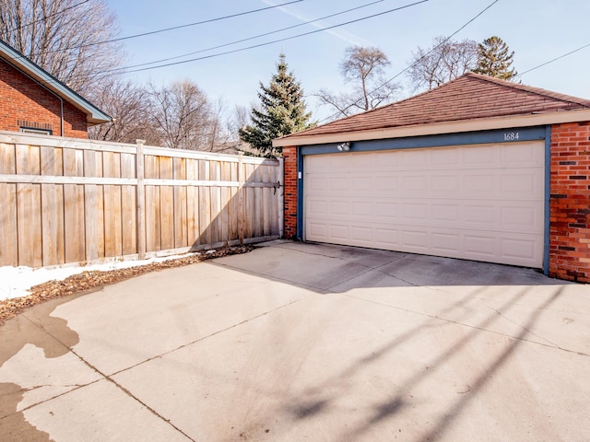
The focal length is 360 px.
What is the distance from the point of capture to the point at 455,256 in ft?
22.0

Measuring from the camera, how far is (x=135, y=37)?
15188 mm

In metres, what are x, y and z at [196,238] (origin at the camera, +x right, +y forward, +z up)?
(-2.00, 7.39, -0.37)

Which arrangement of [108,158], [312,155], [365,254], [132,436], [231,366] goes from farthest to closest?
[312,155], [365,254], [108,158], [231,366], [132,436]

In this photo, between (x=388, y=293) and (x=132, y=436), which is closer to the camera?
(x=132, y=436)

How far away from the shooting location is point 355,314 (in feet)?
13.1

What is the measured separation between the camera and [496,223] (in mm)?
6223

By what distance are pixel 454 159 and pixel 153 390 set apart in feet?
20.1

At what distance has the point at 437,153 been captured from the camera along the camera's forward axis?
684 cm

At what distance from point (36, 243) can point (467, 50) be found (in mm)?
28377

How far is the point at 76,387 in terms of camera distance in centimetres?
256

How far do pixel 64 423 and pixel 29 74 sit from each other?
11.2m

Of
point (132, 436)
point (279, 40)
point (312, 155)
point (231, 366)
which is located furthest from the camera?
point (279, 40)

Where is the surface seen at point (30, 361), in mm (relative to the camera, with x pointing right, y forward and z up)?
(-2149, 2953, -1144)

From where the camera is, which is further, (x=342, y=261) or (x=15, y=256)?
(x=342, y=261)

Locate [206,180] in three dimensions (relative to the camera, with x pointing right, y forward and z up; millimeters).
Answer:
(-1836, 7488, 827)

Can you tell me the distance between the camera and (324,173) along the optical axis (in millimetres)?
8516

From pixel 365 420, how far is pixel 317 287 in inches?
112

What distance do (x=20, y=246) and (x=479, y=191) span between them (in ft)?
23.8

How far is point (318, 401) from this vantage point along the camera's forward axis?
2381 millimetres

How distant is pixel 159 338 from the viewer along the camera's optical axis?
339cm

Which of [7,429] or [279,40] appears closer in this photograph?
[7,429]

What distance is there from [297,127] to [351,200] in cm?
1447
